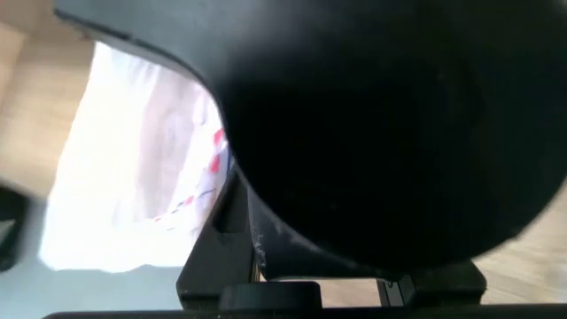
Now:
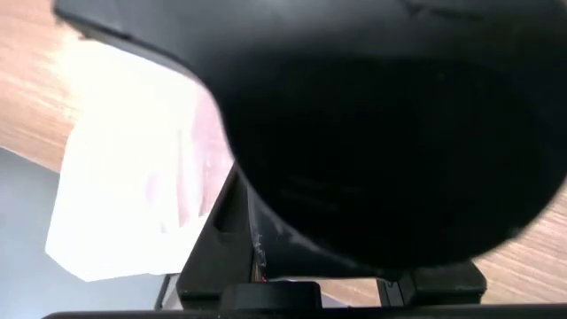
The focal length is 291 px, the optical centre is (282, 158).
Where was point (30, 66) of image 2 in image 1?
[57, 145]
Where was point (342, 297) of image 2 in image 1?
hidden
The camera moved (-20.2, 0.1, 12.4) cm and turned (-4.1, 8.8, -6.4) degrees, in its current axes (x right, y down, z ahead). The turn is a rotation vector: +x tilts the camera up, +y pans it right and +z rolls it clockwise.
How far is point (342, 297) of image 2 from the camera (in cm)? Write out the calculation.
Match in image 1: hidden, so can't triangulate
Estimated depth ~ 24.3 cm
